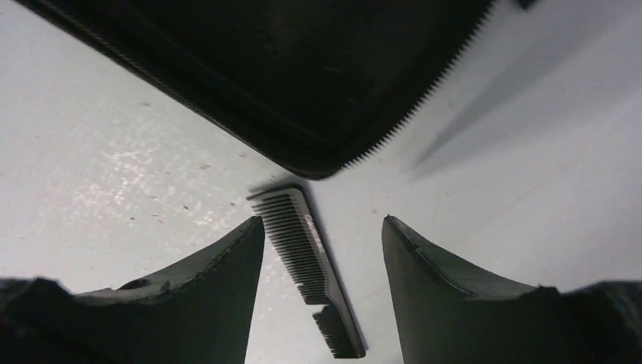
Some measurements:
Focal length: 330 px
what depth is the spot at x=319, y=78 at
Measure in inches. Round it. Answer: 5 inches
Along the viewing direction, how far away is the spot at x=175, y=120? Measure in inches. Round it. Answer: 5 inches
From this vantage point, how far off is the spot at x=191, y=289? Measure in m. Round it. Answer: 0.07 meters
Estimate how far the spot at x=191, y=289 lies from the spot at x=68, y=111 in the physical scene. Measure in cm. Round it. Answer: 11 centimeters
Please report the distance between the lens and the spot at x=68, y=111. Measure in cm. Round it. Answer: 13 centimeters
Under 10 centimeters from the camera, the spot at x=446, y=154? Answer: no
